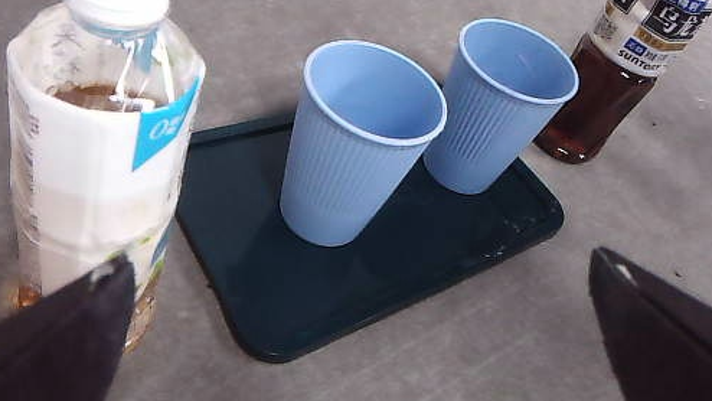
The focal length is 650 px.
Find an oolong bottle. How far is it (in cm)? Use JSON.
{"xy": [642, 48], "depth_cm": 45.8}
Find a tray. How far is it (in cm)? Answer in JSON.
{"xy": [469, 228], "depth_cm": 45.3}
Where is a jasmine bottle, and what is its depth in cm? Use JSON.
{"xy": [101, 129], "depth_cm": 20.6}
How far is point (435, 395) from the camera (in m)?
0.360
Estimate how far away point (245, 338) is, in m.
0.341
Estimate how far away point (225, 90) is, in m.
0.482
